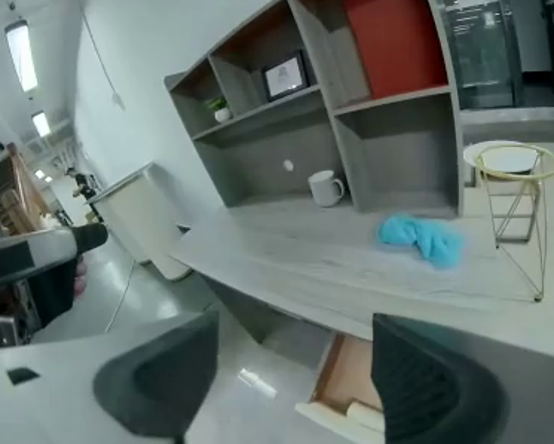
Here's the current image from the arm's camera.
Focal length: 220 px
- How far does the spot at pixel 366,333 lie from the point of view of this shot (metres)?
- I'd estimate 0.314 metres.
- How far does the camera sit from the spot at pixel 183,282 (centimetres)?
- 148.3 centimetres.
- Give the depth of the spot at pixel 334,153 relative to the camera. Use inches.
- 26.6 inches, roughly.
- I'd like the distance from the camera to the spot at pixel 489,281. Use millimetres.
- 272 millimetres.
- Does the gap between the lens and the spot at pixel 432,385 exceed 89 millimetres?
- no
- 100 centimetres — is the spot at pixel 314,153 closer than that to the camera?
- yes
